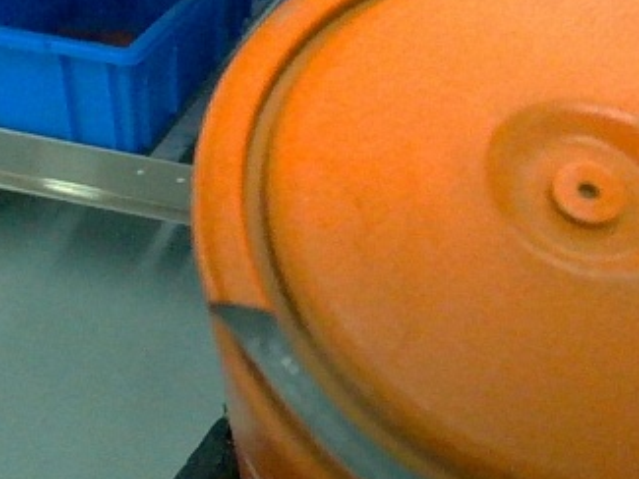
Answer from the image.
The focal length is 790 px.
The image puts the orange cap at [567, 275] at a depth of 6.7 centimeters.
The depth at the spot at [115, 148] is 105.6 centimeters.
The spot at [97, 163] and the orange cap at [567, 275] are 104.8 centimeters apart.
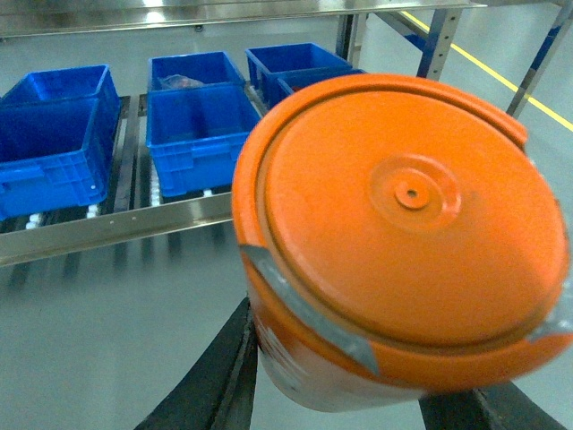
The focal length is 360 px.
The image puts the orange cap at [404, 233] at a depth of 6.8 centimeters.
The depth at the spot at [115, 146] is 130.3 centimeters.
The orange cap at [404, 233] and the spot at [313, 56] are 183.6 centimeters apart.
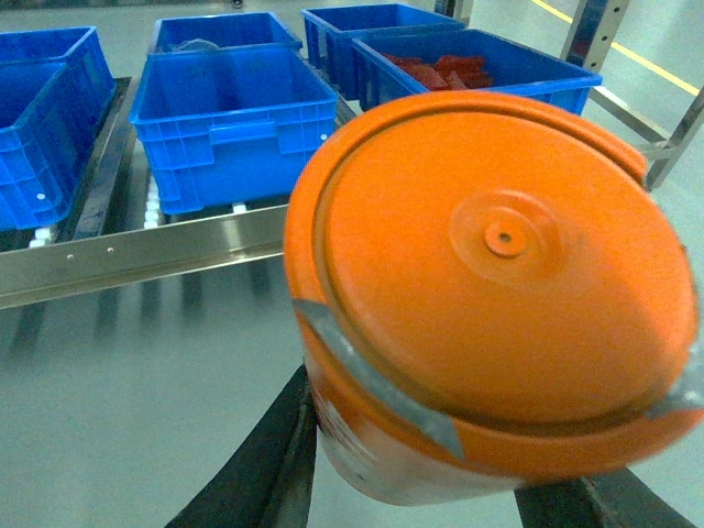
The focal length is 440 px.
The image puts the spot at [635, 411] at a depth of 6.5 centimeters.
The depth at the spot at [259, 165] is 73.3 centimeters.
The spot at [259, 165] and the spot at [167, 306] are 49.6 centimeters apart.
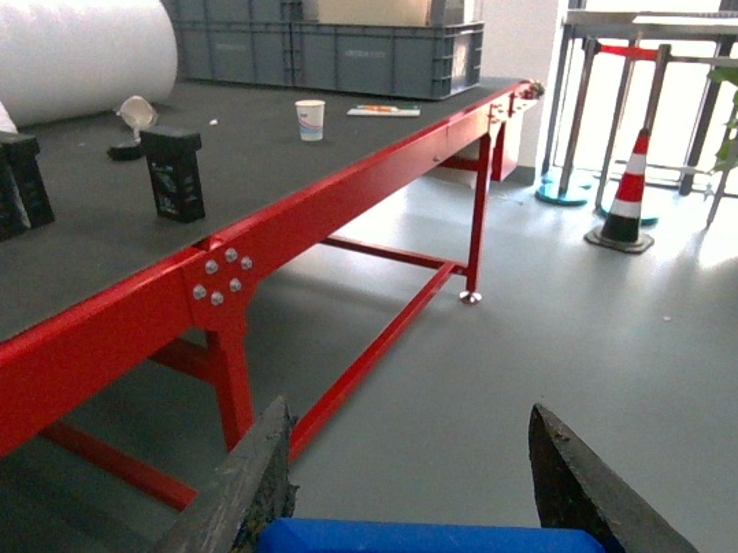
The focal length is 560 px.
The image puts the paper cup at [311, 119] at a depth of 129.7 centimeters.
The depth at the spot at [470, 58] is 203.3 centimeters.
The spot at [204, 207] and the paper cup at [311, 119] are 51.7 centimeters apart.
